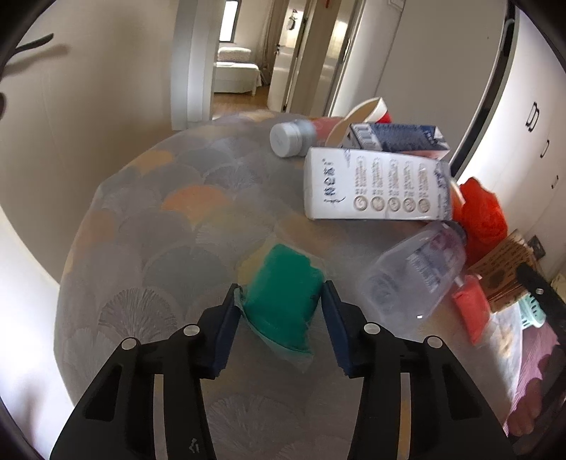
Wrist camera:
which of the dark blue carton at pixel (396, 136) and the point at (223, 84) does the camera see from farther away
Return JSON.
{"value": "point at (223, 84)"}
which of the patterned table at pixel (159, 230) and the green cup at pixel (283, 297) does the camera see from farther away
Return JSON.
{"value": "patterned table"}
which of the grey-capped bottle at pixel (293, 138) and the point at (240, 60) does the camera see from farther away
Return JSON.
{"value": "point at (240, 60)"}
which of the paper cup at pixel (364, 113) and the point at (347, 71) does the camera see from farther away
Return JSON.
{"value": "point at (347, 71)"}
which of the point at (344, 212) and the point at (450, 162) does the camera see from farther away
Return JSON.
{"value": "point at (450, 162)"}
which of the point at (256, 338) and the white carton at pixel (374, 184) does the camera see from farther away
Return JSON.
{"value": "white carton at pixel (374, 184)"}
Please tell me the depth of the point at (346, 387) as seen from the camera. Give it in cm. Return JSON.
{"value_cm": 10.5}
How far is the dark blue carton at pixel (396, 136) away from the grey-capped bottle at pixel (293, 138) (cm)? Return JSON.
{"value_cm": 11.2}
